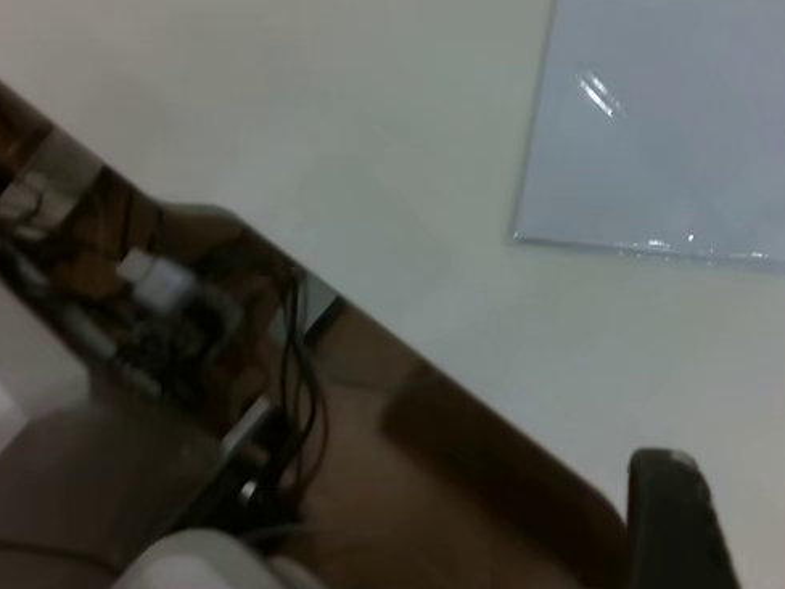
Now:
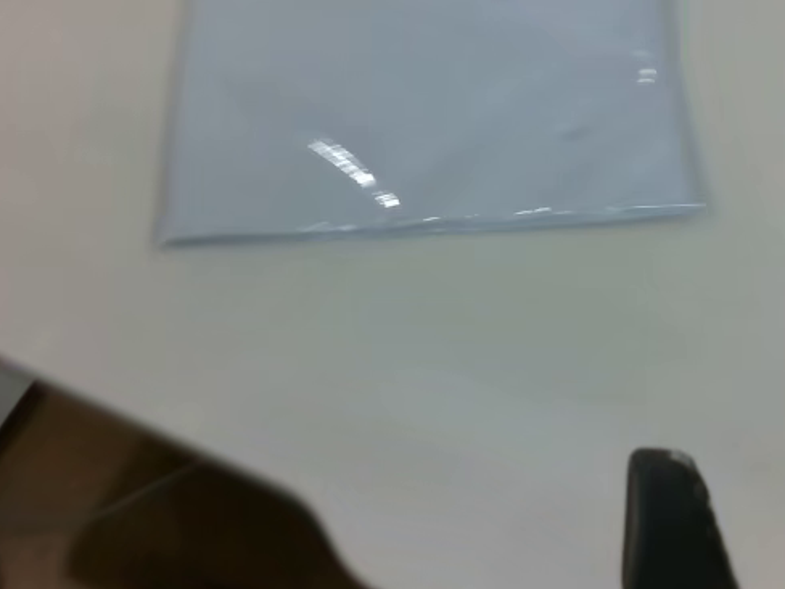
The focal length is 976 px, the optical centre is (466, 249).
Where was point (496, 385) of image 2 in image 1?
out of view
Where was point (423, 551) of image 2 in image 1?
hidden
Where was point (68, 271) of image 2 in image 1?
[430, 252]
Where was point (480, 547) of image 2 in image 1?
[763, 585]
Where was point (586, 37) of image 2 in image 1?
out of view
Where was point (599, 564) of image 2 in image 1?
out of view
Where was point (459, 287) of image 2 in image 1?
[779, 329]
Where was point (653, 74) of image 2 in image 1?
out of view
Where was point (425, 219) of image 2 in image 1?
[755, 253]
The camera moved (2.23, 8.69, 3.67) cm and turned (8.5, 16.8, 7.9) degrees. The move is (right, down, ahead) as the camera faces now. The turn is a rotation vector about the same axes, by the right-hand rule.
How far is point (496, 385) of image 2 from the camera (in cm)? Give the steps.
Match in image 1: out of view, so can't triangulate
Estimated depth ≈ 46.3 cm
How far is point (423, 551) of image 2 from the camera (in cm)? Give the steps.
Match in image 1: hidden, so can't triangulate
Estimated depth ≈ 42.6 cm
